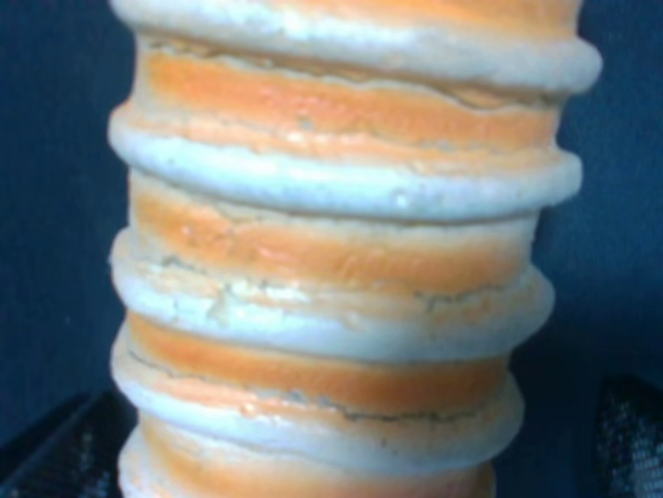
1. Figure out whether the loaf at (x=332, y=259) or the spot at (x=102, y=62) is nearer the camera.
the loaf at (x=332, y=259)
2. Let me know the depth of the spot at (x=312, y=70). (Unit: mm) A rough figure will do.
72 millimeters
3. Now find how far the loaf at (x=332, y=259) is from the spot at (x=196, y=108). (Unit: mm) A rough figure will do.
25 millimeters
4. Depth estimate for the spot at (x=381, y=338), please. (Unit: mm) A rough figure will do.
80 millimeters
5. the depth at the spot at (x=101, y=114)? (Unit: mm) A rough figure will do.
113 millimeters
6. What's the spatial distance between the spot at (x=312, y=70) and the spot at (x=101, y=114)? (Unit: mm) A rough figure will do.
56 millimeters
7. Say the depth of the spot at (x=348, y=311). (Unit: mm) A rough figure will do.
79 millimeters
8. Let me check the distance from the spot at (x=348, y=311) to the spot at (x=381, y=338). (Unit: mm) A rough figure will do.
6 millimeters
